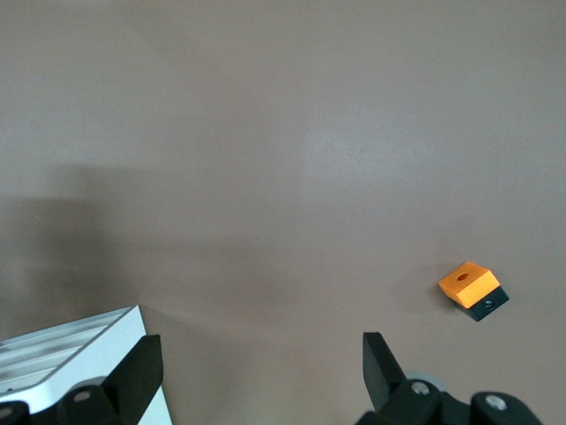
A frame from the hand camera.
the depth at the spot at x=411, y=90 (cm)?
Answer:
63.4
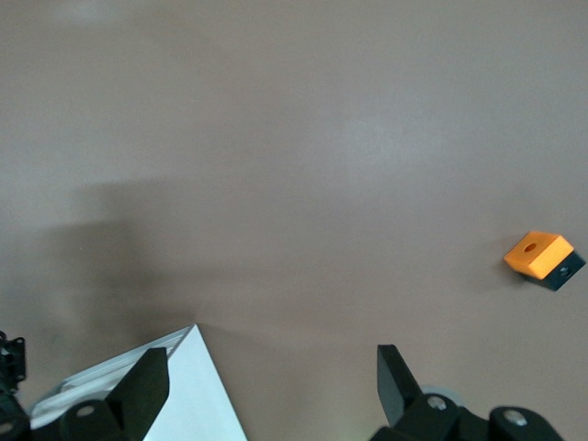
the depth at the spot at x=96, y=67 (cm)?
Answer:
63.5
